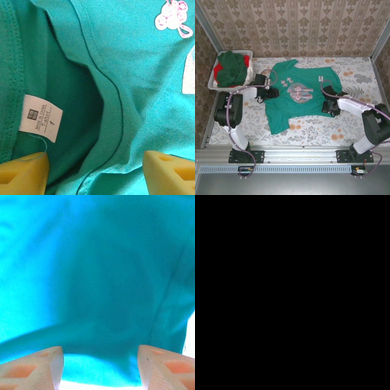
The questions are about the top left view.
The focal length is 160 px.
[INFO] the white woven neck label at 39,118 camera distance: 3 inches.
